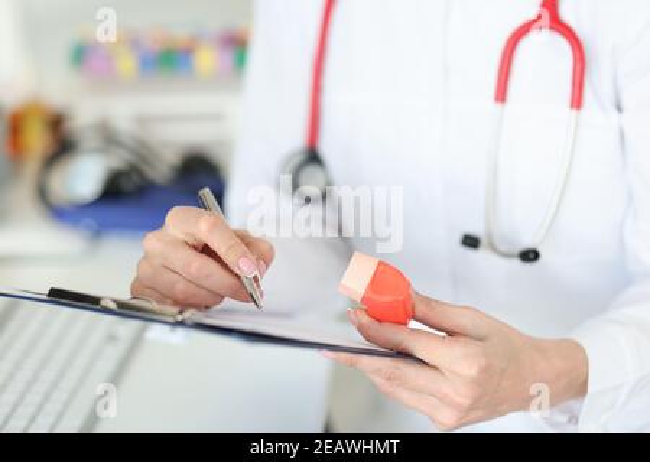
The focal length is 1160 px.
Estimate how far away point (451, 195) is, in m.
1.033
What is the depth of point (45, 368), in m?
1.052
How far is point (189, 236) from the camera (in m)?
0.845
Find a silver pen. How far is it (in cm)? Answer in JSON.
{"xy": [246, 280], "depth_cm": 84.4}
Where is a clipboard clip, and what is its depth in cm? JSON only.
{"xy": [123, 303], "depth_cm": 81.0}
